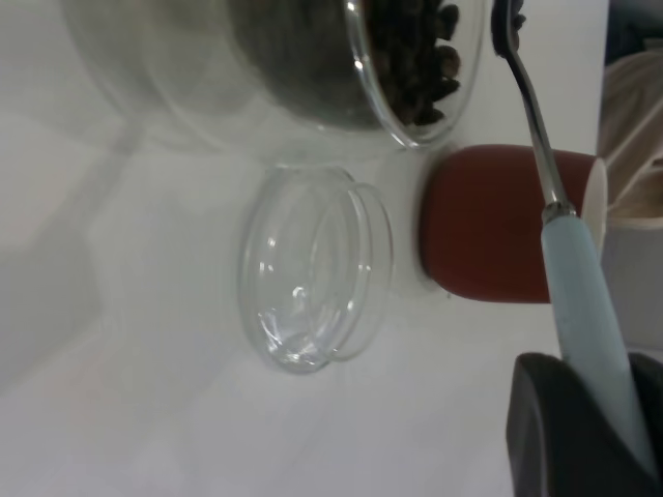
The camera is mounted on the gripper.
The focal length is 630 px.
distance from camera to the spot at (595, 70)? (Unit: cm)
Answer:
74.9
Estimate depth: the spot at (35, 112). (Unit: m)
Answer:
0.161
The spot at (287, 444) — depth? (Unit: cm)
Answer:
27.9
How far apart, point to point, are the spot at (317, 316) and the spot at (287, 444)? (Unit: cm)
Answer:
5.7
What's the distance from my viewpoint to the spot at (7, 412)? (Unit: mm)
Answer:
165
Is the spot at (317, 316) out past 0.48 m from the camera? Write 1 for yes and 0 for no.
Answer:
0
